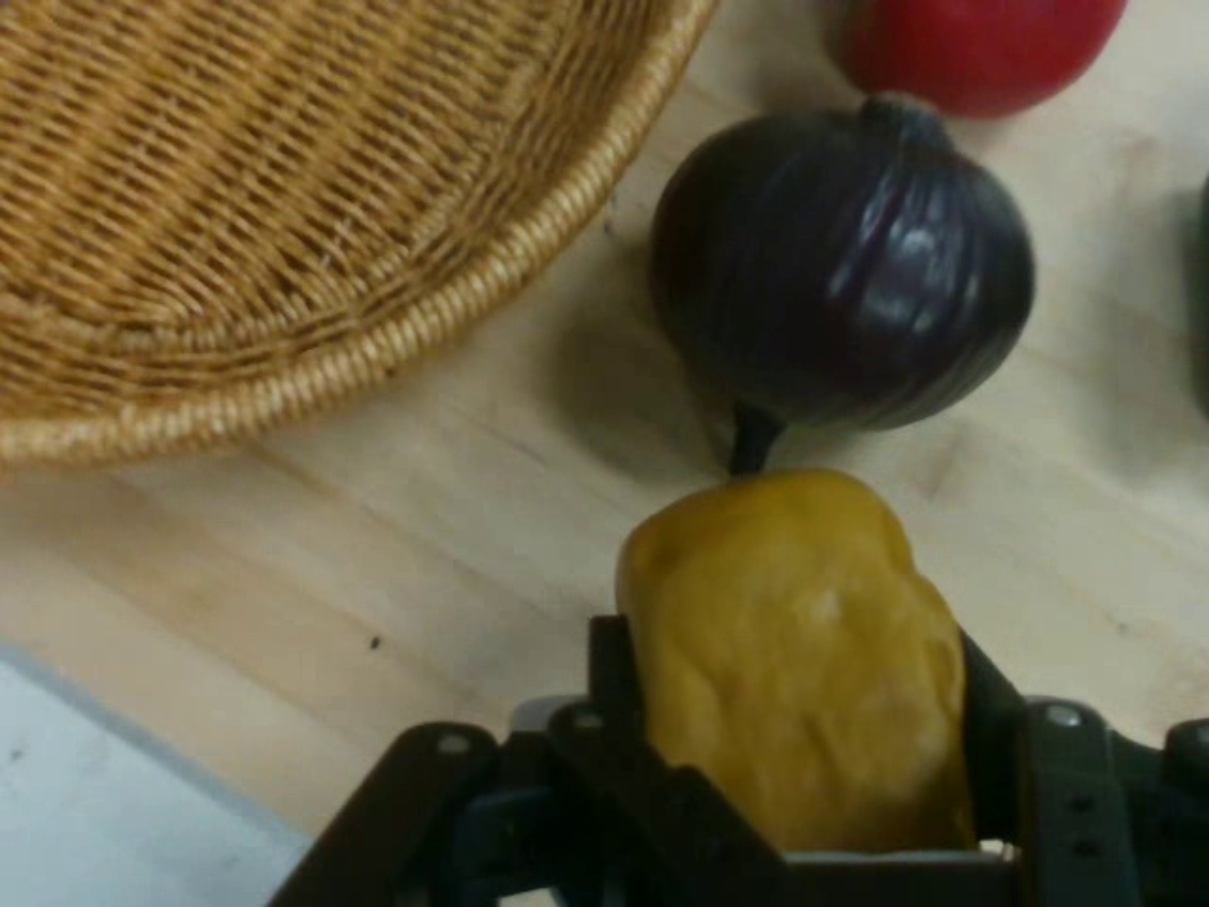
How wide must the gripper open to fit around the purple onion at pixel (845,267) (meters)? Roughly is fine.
about 0.08 meters

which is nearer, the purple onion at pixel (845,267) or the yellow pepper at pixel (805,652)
the yellow pepper

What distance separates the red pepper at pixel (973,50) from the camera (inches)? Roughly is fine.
about 11 inches

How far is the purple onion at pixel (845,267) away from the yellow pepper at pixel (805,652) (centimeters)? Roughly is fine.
about 9 centimeters

